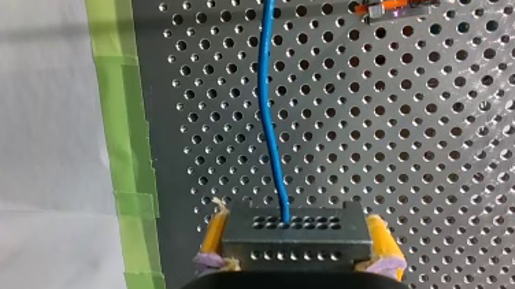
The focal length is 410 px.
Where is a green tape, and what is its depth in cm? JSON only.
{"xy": [110, 13], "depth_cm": 34.1}
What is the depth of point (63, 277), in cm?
45.3
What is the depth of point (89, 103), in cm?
37.4
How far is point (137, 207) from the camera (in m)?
0.404
